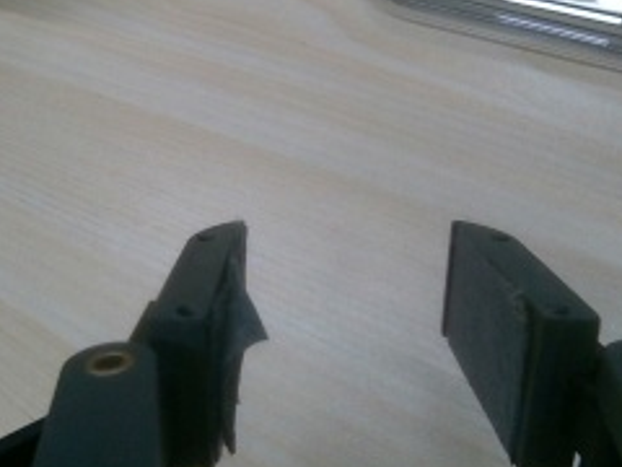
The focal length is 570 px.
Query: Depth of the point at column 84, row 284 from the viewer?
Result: 17.3 cm
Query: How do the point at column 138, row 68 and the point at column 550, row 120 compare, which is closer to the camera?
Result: The point at column 550, row 120
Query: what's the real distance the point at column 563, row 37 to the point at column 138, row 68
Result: 15.0 cm
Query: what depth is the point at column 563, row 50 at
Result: 18.0 cm
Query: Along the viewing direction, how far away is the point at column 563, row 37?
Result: 18.1 cm
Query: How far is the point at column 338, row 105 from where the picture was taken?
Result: 18.7 cm
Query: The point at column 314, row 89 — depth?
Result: 19.2 cm
